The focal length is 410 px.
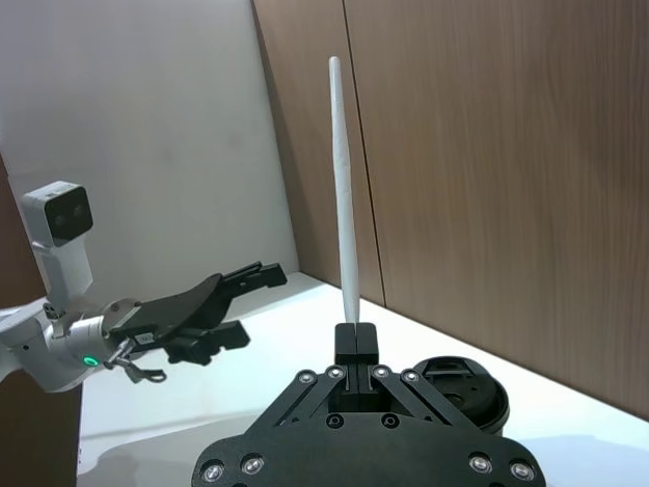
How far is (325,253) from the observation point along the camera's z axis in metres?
0.912

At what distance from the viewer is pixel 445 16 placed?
0.465 m

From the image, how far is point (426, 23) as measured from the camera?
49.1 cm

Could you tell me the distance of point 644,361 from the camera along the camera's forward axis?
15.02 inches

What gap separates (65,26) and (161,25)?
0.167 meters

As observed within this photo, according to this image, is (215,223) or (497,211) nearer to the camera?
(497,211)

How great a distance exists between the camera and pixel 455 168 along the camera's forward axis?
51.8 cm

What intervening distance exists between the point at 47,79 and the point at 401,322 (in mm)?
773

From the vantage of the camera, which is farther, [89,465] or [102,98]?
[102,98]

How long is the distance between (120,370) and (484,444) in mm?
712

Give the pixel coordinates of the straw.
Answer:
(343, 182)

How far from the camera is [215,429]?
50.0 cm

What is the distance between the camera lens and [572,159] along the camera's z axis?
387 millimetres

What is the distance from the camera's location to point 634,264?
1.197ft

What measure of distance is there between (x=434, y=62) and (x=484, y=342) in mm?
374

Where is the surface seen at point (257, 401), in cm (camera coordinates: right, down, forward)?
(-8.8, 20.7, 53.5)

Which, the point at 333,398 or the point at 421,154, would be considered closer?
the point at 333,398

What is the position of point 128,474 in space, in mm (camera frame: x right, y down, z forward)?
(-219, 257, 453)
